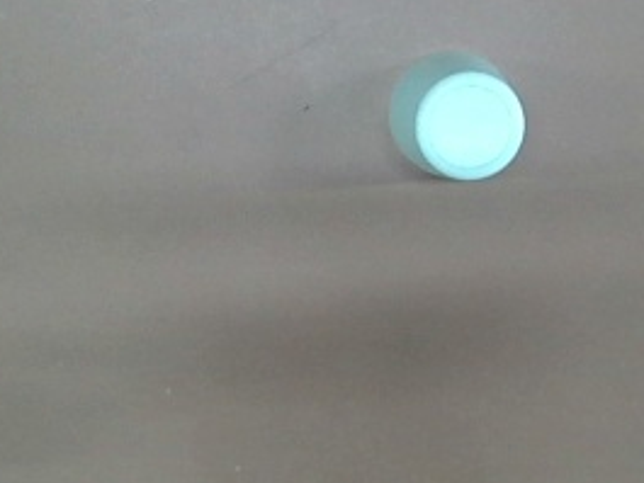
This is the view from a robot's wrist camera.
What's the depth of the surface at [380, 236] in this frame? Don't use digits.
Fifty-seven centimetres.
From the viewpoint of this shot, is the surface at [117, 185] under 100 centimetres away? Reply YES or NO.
YES.
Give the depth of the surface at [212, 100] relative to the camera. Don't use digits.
Fifty-six centimetres.
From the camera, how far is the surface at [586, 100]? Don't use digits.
Fifty-five centimetres.
